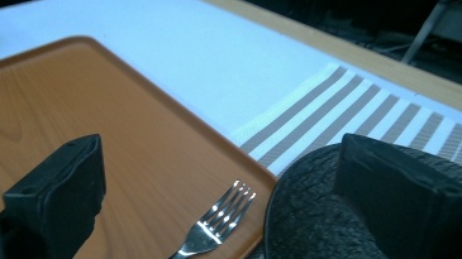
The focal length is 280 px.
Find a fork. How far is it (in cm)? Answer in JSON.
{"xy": [214, 226], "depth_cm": 20.9}
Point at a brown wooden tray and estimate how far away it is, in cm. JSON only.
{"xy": [60, 94], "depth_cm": 32.8}
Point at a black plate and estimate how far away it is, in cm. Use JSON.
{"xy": [320, 246], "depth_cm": 19.0}
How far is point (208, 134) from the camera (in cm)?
27.2
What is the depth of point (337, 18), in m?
1.617
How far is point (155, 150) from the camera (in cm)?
26.6
